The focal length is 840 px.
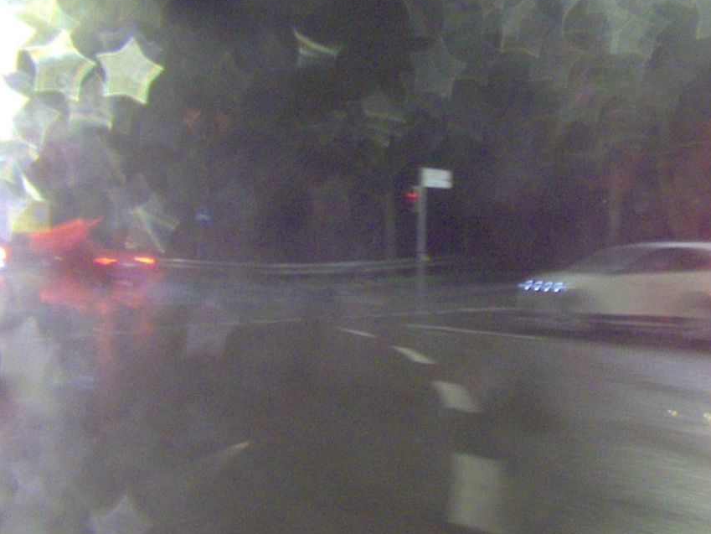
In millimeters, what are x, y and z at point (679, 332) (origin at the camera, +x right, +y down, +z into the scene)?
(4655, 904, 11920)

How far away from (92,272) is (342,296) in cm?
741

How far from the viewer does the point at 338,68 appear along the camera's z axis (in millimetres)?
25717

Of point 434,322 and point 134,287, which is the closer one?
point 434,322

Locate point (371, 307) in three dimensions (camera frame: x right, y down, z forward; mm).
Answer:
(421, 1007, 21779)

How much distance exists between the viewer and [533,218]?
133 feet

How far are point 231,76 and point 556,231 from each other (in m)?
40.9

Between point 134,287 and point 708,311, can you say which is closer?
point 708,311

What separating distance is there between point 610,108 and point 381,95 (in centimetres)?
865

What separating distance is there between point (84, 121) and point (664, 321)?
1387 inches

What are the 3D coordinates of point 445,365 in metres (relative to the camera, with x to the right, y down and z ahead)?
(1.06, 1.12, 9.84)

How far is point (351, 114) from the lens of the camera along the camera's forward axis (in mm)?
26995

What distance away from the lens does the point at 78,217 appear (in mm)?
59415

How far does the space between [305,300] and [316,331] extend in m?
9.48

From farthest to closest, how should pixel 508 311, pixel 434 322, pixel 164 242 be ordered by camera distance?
1. pixel 164 242
2. pixel 508 311
3. pixel 434 322

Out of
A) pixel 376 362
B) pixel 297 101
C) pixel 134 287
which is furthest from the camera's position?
pixel 297 101

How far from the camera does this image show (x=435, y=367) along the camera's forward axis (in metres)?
9.79

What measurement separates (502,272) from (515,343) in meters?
23.9

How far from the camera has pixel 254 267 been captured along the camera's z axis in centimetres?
2937

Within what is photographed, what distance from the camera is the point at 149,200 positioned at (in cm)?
4414

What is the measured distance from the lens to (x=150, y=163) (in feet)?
145

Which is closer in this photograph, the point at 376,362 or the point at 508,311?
the point at 376,362

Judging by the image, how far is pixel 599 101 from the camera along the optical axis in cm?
2165
